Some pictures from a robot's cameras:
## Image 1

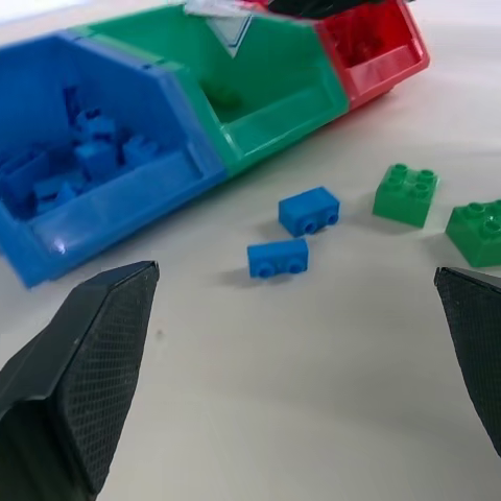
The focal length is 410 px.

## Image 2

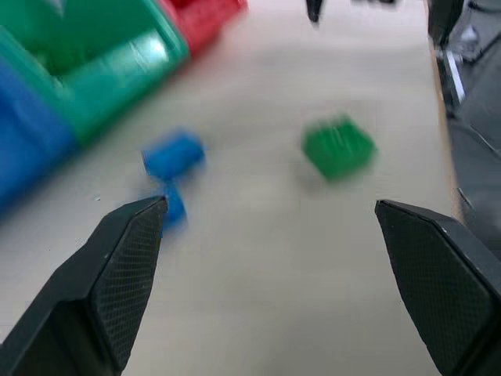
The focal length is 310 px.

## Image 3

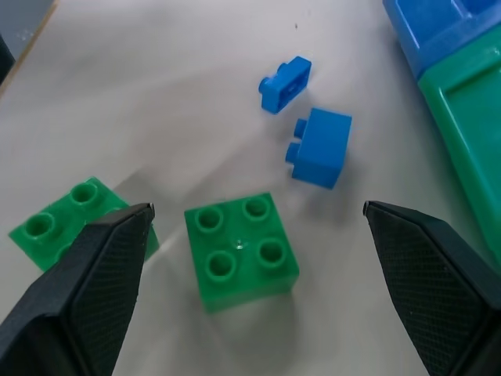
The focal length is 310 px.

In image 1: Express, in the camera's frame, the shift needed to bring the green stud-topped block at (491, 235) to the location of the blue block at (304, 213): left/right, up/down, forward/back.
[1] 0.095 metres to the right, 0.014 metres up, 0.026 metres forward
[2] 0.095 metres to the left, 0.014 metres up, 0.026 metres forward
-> 2
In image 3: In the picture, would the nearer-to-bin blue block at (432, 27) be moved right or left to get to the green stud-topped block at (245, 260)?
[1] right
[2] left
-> 2
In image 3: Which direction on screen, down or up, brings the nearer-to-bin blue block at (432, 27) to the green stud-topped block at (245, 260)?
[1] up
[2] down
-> 2
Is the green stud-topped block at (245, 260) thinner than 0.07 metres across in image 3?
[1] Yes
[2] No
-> 1
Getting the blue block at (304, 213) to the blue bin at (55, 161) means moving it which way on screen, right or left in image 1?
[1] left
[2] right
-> 1
